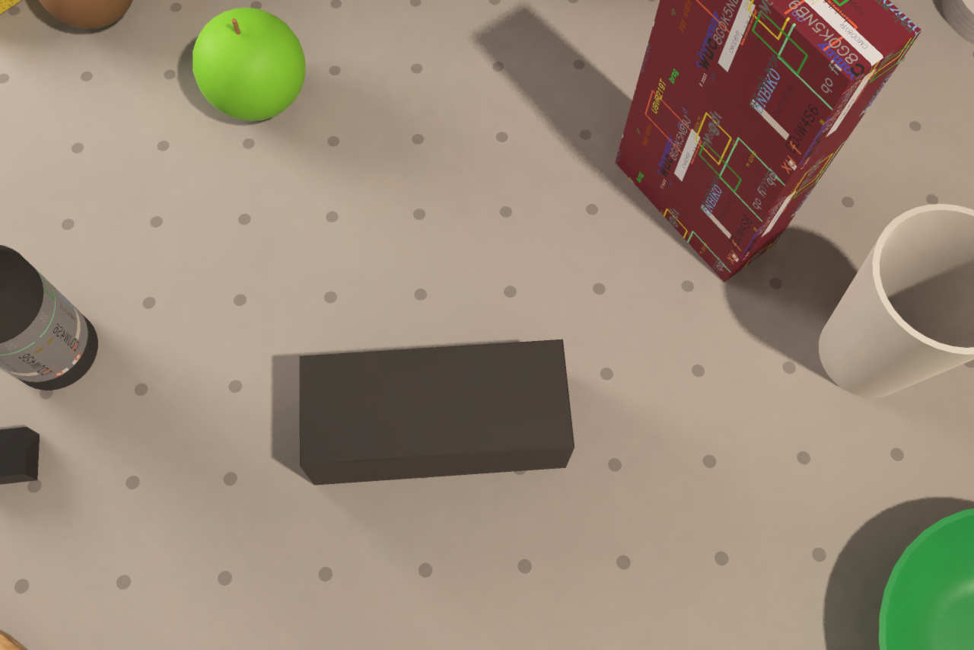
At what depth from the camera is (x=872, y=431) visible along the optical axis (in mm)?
496

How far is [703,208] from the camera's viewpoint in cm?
49.5

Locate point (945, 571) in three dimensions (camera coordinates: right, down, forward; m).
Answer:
(0.221, 0.119, 0.463)

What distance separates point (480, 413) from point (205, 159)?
0.23 metres

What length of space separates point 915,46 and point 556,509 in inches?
14.21

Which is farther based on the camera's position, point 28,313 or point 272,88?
point 272,88

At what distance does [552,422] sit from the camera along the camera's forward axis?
0.45 meters

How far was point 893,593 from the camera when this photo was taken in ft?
1.45

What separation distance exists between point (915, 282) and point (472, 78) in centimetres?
27.1

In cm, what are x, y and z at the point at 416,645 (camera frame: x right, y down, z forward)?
(-3.3, 15.2, 45.5)

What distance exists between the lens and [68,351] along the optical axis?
18.69 inches

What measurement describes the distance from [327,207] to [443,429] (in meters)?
0.16

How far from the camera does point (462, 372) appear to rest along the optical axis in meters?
0.46

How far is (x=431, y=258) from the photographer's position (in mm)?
527

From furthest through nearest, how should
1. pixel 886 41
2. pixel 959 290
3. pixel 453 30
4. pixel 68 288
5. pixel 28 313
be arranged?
pixel 453 30 → pixel 68 288 → pixel 959 290 → pixel 28 313 → pixel 886 41

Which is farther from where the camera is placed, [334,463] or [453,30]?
[453,30]

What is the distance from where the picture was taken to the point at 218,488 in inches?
18.89
